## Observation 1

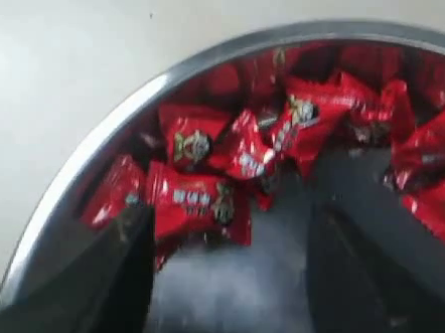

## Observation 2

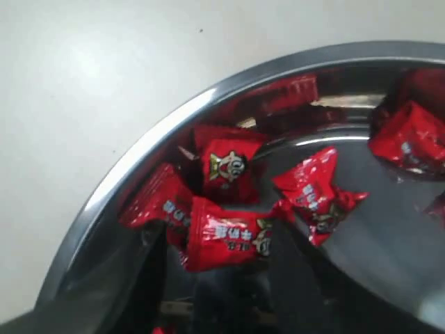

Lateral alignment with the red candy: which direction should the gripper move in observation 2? Right
